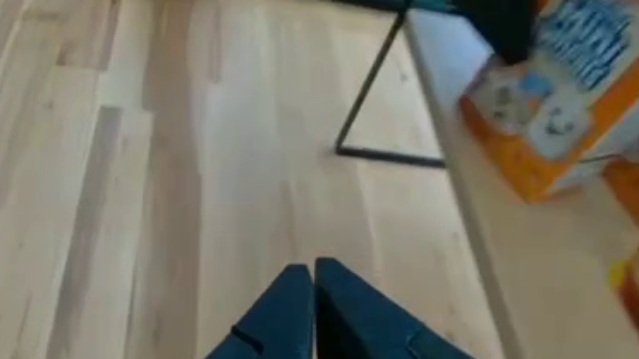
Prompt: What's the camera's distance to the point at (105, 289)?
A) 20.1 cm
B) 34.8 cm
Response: B

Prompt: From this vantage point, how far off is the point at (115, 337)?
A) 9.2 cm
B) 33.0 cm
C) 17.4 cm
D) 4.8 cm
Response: B

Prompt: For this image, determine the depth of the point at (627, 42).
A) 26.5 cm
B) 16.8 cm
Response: A

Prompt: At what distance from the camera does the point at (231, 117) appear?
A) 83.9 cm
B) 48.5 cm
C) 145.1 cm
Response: B

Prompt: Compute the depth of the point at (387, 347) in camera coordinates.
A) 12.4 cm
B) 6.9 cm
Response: B

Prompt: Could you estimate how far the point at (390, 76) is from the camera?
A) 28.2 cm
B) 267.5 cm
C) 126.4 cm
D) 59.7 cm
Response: D

